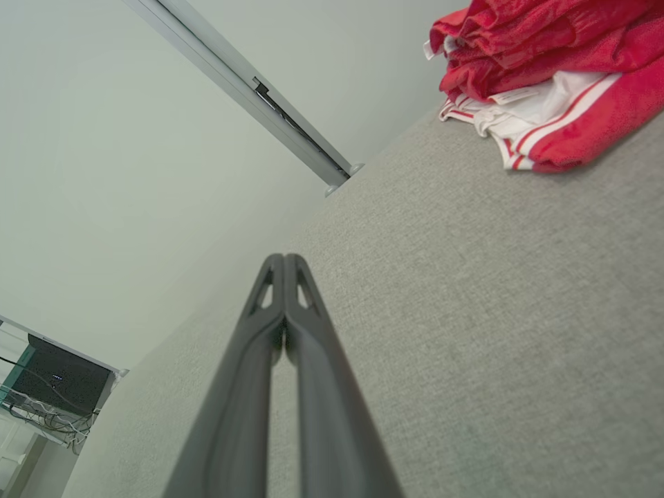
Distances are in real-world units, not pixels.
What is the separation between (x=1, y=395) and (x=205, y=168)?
1.736 m

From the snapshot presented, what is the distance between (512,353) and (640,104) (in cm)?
15.0

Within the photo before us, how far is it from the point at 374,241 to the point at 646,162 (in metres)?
0.168

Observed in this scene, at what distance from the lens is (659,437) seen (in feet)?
0.410

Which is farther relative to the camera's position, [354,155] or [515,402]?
[354,155]

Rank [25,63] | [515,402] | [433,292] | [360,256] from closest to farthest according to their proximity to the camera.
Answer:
[515,402] < [433,292] < [360,256] < [25,63]

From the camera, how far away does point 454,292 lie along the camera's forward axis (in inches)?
8.30

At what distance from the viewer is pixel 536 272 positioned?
0.186 metres

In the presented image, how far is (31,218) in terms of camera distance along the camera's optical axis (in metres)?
0.712

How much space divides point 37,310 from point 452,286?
118.1 cm

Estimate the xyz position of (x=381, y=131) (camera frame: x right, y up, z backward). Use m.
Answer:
(0.094, 0.231, -0.677)

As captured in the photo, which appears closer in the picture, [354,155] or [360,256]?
[360,256]

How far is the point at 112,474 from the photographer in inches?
15.08

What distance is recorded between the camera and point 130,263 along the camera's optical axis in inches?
32.14

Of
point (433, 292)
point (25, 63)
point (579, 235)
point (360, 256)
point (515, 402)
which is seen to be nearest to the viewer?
point (515, 402)

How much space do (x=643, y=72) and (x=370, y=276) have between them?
199 millimetres

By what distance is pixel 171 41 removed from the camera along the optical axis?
1.766ft

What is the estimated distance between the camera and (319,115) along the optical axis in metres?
0.645

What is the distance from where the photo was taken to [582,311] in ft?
0.535

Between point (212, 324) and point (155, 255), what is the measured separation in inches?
18.87

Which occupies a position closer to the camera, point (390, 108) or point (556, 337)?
point (556, 337)

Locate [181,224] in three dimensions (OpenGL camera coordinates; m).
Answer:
(-0.354, 0.059, -0.759)

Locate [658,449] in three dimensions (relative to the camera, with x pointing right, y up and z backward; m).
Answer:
(0.112, -0.069, -0.124)
